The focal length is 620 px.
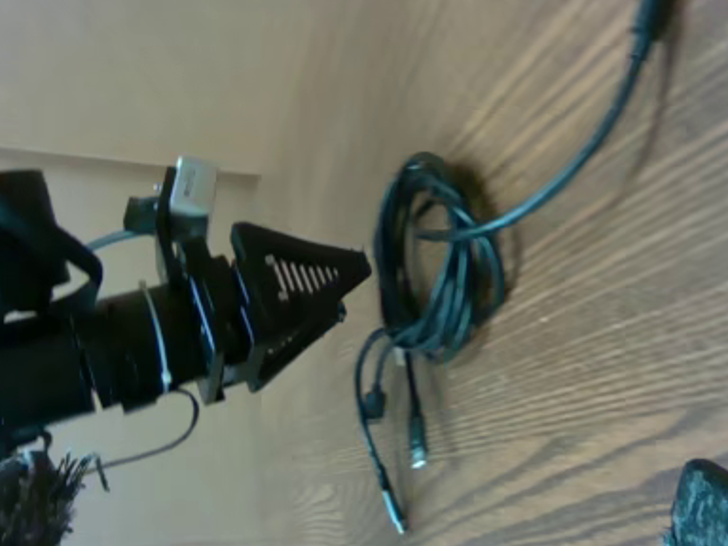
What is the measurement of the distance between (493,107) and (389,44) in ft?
0.576

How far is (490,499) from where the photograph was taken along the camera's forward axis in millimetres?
287

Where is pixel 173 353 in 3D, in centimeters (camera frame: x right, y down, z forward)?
(-9.5, 4.0, 31.1)

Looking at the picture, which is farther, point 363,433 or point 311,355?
point 311,355

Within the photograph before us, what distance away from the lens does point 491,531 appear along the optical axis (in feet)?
0.933

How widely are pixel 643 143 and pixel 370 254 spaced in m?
0.287

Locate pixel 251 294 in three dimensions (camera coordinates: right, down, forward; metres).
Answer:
(-0.056, 0.011, 0.311)

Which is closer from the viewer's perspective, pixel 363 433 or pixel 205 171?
pixel 205 171

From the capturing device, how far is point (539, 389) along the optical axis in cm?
25.2

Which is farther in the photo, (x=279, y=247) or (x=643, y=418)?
(x=279, y=247)

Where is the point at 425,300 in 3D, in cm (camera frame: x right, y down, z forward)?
(3.7, 1.6, 36.3)

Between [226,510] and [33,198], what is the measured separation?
77.4 centimetres

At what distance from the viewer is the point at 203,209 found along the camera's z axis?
0.353m

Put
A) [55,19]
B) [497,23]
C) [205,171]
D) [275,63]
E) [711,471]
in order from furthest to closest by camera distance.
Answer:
[275,63] > [55,19] > [205,171] > [497,23] > [711,471]

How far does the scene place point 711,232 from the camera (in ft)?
0.565

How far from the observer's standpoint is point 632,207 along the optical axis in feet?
0.667

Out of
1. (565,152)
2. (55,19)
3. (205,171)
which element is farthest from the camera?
(55,19)

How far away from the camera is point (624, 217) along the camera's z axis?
20.6 cm

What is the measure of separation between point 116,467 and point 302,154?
0.539m

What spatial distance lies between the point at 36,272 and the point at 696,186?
27.4cm

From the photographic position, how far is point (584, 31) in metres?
0.228

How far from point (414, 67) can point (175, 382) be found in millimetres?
241

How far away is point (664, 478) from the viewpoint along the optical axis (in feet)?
0.612
